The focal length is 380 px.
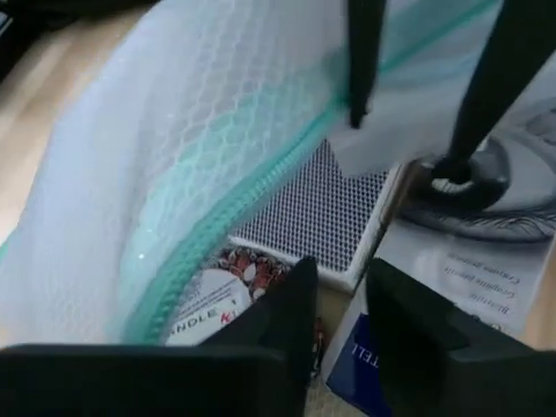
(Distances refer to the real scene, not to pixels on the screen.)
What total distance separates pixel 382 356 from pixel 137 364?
0.07 meters

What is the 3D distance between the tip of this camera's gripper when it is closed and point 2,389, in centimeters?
8.4

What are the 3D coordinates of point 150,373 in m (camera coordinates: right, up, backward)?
(-0.012, -0.015, -0.036)

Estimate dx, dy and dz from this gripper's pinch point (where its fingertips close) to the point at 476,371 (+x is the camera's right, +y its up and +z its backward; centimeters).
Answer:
(0.7, -0.1, 6.1)

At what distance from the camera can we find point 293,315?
0.227 feet

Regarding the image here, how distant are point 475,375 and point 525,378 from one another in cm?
1.0

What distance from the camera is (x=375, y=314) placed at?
0.09m

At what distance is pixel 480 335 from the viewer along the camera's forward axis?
60 millimetres

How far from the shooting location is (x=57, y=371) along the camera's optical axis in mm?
36

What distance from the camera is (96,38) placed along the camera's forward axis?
34.9 centimetres

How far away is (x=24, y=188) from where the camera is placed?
28.4cm

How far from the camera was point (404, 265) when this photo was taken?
0.15m

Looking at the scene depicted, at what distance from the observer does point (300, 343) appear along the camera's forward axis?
0.07 meters

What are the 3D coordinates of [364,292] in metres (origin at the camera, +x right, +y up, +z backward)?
(0.036, -0.035, -0.151)

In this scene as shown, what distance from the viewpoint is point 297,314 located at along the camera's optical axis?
7.0 cm

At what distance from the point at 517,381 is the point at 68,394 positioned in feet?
0.15

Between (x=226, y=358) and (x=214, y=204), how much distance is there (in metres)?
0.07

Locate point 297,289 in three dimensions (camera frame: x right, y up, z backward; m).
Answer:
(0.004, -0.017, -0.081)
